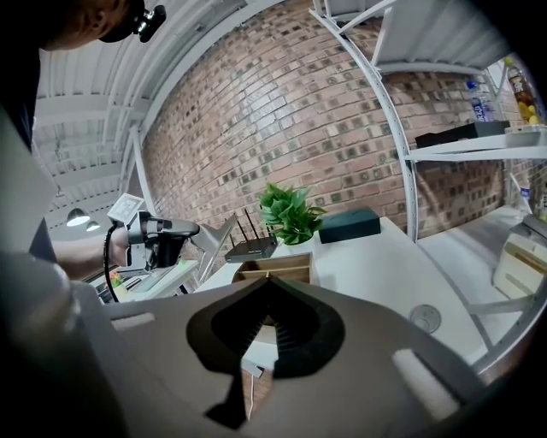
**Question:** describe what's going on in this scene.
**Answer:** a gripper camera looks out over a white desk against a brick wall, with a leafy green plant, a router with antennas and a wooden box on it. on the left, a person is holding another gripper-like device. white shelves with bottles and other items stand on the right.

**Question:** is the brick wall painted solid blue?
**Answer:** no, it's not blue

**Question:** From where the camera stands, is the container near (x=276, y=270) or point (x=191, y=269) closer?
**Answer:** The container near (x=276, y=270).

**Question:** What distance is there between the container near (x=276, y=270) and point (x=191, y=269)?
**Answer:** About 76.8 centimetres.

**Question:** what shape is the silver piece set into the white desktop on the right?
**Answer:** it's round, like a flat disc.

